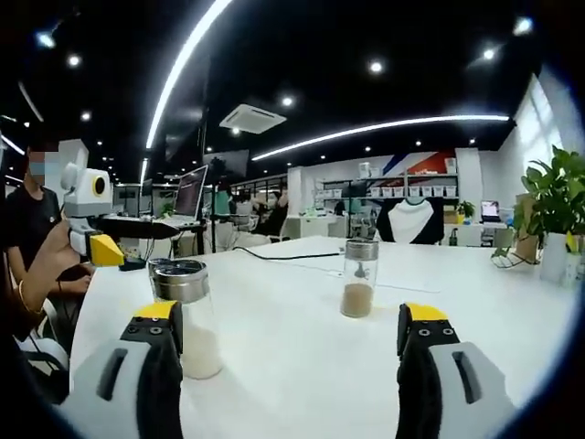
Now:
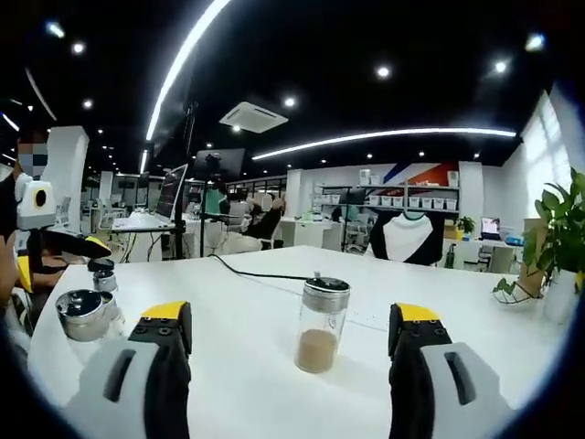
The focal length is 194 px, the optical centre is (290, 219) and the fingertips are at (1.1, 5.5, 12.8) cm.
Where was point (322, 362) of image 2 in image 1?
[363, 308]
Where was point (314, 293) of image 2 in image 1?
[356, 245]
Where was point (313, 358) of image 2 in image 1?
[357, 304]
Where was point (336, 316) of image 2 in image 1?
[370, 270]
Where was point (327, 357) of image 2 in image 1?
[367, 304]
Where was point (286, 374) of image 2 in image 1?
[334, 320]
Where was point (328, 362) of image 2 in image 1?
[368, 309]
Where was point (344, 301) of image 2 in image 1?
[376, 252]
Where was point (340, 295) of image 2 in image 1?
[374, 246]
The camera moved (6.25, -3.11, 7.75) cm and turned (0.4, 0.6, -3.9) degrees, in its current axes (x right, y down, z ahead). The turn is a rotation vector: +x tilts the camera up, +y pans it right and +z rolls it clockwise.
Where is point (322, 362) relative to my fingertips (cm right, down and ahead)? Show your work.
In image 1: (363, 308)
Lens distortion: too large to triangulate
Depth by eye ≈ 18.9 cm
Right of the camera ≈ 3.9 cm
Down from the camera ≈ 17.7 cm
Offset = (right, down, depth) - fingertips = (3.9, 17.7, 18.9) - (1.1, 5.5, 12.8) = (2.8, 12.2, 6.1) cm
Between the fingers? no
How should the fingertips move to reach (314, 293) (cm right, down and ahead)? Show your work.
In image 1: (356, 245)
Lens distortion: small
Without the rotation = (356, 245) rotated by (-0.4, -0.6, 3.9) degrees = (352, 251)
Shift in y = 251 - 293 = -42 px
Pixels from centre = 251 - 219 = 32 px
Depth = (focal length · move down - pixels from centre · move ahead) / shift = (194 · (-3.11) - 32 · 7.75) / (-42) = (-603.34 - 248) / (-42) = -851.34 / (-42) = 20.3 cm
Right of the camera ≈ 2.7 cm
Down from the camera ≈ 8.2 cm
Offset = (right, down, depth) - fingertips = (2.7, 8.2, 20.3) - (1.1, 5.5, 12.8) = (1.6, 2.7, 7.5) cm
Between the fingers? no
